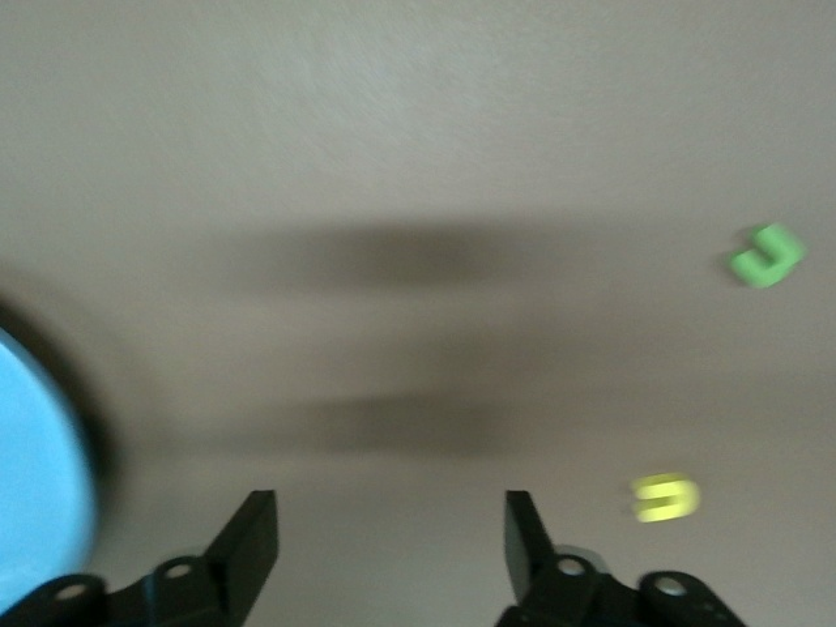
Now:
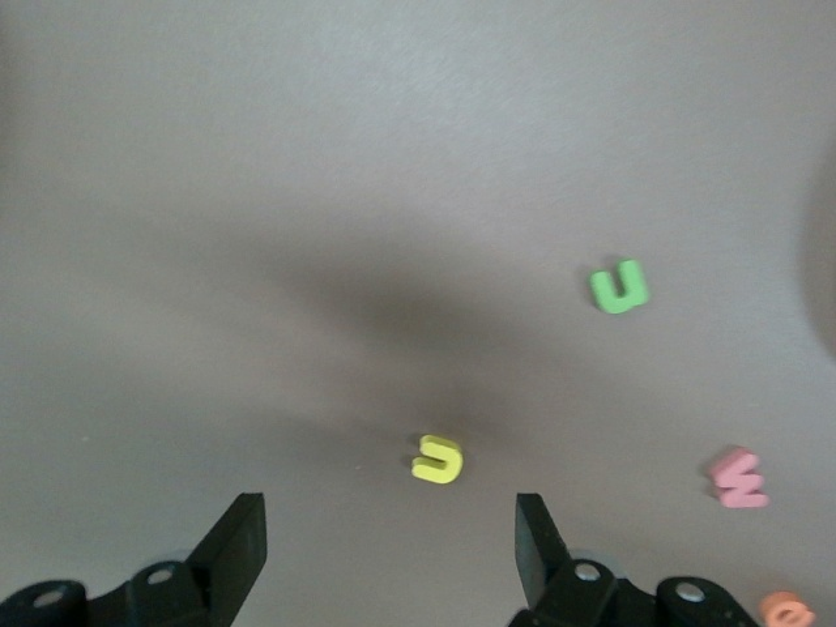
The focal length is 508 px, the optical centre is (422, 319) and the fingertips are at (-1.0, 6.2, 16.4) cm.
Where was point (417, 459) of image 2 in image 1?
[637, 505]
